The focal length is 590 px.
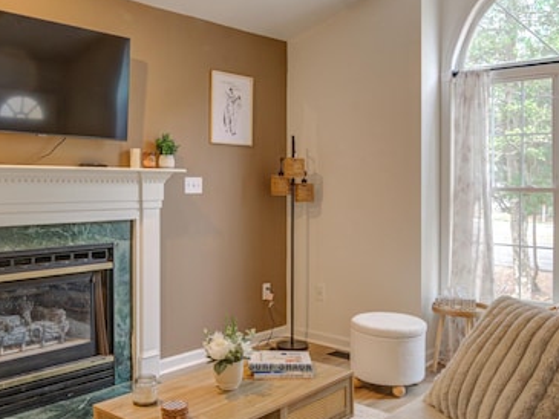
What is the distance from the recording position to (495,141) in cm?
411

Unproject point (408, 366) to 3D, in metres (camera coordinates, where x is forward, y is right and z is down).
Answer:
(3.55, 0.76, 0.92)

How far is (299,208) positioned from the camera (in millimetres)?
4813

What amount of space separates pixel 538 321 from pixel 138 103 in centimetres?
271

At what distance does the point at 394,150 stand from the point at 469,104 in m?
0.59

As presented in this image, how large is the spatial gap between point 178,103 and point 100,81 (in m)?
0.67

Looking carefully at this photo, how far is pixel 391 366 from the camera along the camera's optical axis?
353 cm

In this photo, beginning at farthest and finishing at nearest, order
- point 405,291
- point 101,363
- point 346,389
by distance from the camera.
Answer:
point 405,291 > point 101,363 > point 346,389

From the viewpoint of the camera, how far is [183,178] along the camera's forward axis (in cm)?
404

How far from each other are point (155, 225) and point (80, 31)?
1.25m

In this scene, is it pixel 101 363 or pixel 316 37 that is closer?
pixel 101 363

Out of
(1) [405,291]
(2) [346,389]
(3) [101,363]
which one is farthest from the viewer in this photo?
(1) [405,291]

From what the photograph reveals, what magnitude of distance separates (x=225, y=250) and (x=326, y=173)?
99cm

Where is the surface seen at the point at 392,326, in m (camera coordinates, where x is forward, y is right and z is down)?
(3.54, 0.67, 0.69)

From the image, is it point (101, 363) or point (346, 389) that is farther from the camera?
point (101, 363)

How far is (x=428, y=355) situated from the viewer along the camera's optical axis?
4237mm

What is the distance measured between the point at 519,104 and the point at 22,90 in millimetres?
3109

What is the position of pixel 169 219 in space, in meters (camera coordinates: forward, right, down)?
(3.96, -0.74, 0.07)

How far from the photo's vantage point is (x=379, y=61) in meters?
4.26

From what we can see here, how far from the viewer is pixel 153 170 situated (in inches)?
144

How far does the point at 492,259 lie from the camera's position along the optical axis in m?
4.08

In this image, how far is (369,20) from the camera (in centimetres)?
427
